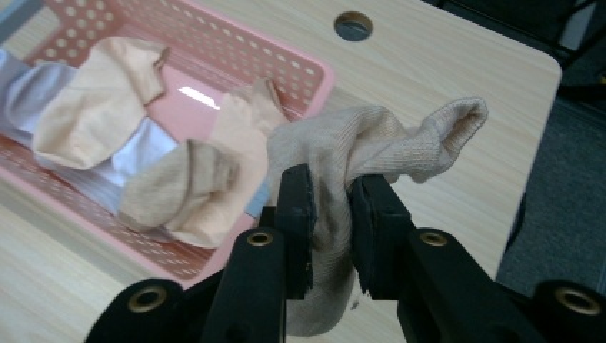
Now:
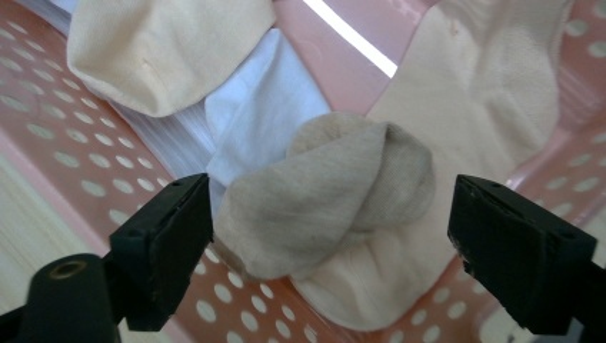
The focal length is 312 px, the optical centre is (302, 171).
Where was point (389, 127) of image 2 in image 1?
[189, 140]
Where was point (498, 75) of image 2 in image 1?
[258, 115]
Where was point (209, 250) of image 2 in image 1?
[118, 224]
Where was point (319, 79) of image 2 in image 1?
[175, 137]
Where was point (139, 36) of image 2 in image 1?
[72, 134]
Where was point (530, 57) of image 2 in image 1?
[266, 104]
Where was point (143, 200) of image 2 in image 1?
[79, 203]
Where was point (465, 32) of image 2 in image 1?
[242, 100]
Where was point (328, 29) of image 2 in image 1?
[176, 113]
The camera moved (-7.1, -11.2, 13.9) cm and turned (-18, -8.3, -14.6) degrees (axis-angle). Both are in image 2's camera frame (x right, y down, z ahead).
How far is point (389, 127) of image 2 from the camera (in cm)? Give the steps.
In image 1: (189, 140)
Lens distortion: small
Corrected for the turn = (189, 140) rotated by (18, 8.3, 14.6) degrees = (254, 14)
Shift in x = 254 - 389 = -135 px
Pixels from centre = 254 - 302 = -48 px
Depth = (focal length × move right - pixels from centre × move ahead) / shift = (312 × (-7.1) - (-48) × 13.9) / (-135) = (-2215.2 - (-667.2)) / (-135) = -1548 / (-135) = 11.5 cm
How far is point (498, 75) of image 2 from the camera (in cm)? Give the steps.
In image 1: (258, 115)
Lens distortion: small
Corrected for the turn = (258, 115) rotated by (18, 8.3, 14.6) degrees = (332, 1)
Shift in x = 332 - 498 = -166 px
Pixels from centre = 332 - 302 = 30 px
Depth = (focal length × move right - pixels from centre × move ahead) / shift = (312 × (-7.1) - 30 × 13.9) / (-166) = (-2215.2 - 417) / (-166) = -2632.2 / (-166) = 15.9 cm
